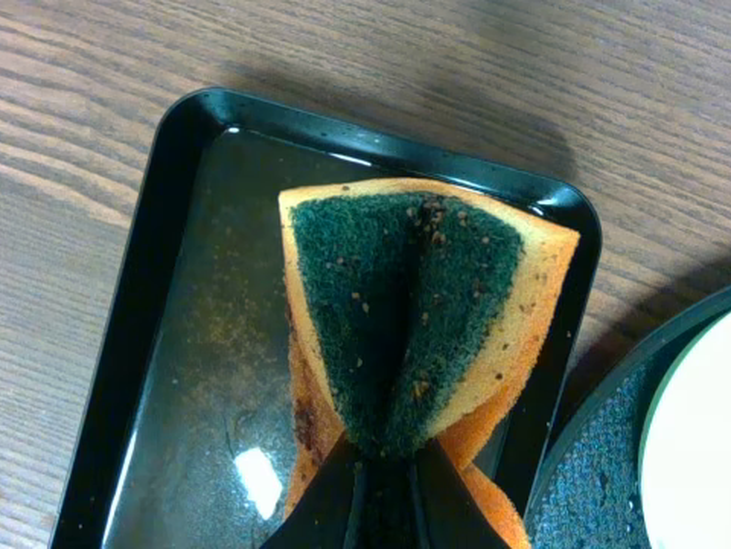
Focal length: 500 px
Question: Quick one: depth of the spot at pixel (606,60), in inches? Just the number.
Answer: 9.3

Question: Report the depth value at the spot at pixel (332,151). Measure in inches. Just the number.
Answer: 9.1

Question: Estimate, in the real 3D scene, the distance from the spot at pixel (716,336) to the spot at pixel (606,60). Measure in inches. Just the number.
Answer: 5.6

